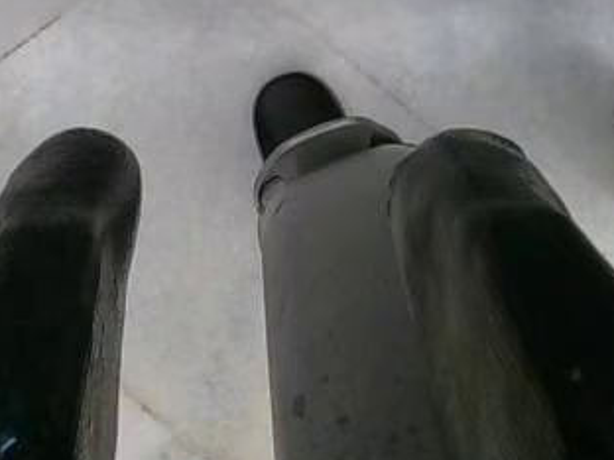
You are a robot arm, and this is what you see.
* **pixel 71,276 z distance from camera:** 0.070 m
* **pixel 170,95 distance to camera:** 0.584 m
* **larger camera distance pixel 113,187 or pixel 376,75:** pixel 376,75
* **sensor-to-pixel 599,44 distance:** 0.587 m
